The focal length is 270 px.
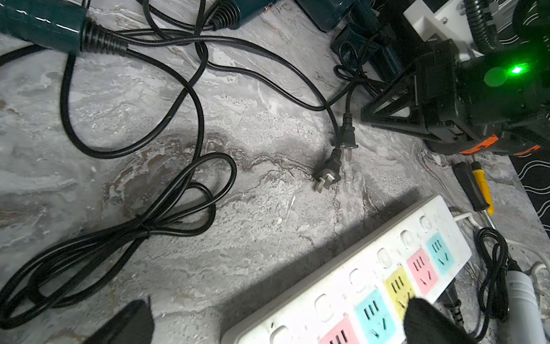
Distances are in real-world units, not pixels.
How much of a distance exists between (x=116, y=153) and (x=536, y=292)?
548mm

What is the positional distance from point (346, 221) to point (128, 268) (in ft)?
0.66

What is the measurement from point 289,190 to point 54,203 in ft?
0.59

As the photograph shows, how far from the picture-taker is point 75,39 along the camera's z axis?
0.18m

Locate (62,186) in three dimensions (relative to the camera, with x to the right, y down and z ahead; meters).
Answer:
(-0.139, 0.009, 0.179)

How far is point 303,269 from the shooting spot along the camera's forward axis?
0.790 feet

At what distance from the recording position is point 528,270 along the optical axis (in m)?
0.43

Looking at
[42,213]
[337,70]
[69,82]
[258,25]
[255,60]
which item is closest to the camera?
[42,213]

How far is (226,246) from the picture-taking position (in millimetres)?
216

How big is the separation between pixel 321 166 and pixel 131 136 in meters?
0.18

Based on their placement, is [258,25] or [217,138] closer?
[217,138]

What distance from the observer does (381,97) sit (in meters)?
0.32

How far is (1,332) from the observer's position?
14.6 cm

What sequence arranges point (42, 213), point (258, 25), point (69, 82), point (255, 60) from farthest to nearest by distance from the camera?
point (258, 25)
point (255, 60)
point (69, 82)
point (42, 213)

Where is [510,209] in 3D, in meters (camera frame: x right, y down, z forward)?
(0.430, 0.064, 0.484)

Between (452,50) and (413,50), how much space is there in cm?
20.1

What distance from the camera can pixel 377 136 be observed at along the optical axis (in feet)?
1.21

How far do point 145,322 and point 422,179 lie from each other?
38.5 cm

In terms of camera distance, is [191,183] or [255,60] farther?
[255,60]

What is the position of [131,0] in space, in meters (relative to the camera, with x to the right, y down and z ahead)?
(-0.138, -0.154, 0.256)

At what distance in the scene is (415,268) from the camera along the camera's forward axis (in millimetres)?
266

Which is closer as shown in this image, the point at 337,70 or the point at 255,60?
the point at 255,60

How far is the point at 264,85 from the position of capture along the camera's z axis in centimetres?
30.1
